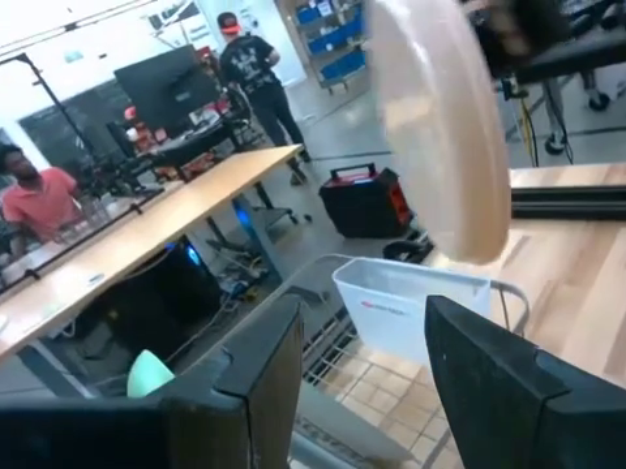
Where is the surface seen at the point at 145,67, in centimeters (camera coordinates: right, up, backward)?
(-110.7, 111.0, -283.1)

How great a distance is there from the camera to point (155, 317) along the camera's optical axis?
232.9cm

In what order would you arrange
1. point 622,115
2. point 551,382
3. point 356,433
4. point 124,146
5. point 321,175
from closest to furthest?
point 551,382 < point 356,433 < point 622,115 < point 124,146 < point 321,175

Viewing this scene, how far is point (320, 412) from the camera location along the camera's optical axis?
1.117 ft

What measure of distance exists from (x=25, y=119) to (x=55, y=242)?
1.132 m

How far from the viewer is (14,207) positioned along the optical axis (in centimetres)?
253.9

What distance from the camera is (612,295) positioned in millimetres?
506

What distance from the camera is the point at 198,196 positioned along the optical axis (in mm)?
2191

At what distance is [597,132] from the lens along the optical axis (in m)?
2.599

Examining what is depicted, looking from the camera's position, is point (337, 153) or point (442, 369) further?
point (337, 153)

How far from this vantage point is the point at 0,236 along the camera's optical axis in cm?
244.8

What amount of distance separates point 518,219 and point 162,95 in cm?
274.3

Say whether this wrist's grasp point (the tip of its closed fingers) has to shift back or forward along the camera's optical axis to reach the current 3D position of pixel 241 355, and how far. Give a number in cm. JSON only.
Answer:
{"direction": "back", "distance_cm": 3.7}

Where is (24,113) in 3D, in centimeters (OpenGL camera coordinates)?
(-198.5, 83.0, -295.5)

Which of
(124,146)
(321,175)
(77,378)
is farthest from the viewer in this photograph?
(321,175)

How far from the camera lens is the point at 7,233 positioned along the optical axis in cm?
247.1

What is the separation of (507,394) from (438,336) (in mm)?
28

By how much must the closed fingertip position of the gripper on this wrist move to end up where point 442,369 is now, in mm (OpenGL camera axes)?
(15, -10, 18)

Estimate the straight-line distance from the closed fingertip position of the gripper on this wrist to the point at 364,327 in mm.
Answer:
408

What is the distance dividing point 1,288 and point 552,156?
3104mm

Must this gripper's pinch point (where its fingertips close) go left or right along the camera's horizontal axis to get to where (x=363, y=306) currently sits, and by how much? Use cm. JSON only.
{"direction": "right", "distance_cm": 4.5}

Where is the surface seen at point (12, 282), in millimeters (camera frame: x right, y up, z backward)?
(-1505, -239, -2147)

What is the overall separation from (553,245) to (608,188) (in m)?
0.141

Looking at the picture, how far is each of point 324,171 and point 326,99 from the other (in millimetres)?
1748

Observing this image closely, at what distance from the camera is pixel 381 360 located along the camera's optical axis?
0.584 metres

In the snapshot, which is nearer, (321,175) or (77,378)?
(77,378)

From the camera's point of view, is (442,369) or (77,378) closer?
(442,369)
